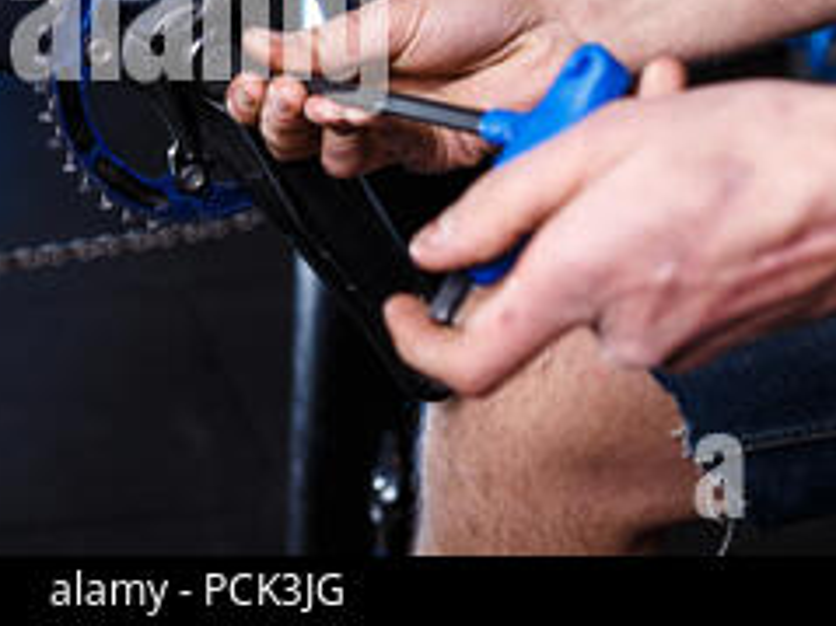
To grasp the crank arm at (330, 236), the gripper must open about four centimetres.
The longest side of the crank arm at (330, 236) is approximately seventeen centimetres.
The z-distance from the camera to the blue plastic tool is ninety-one centimetres.
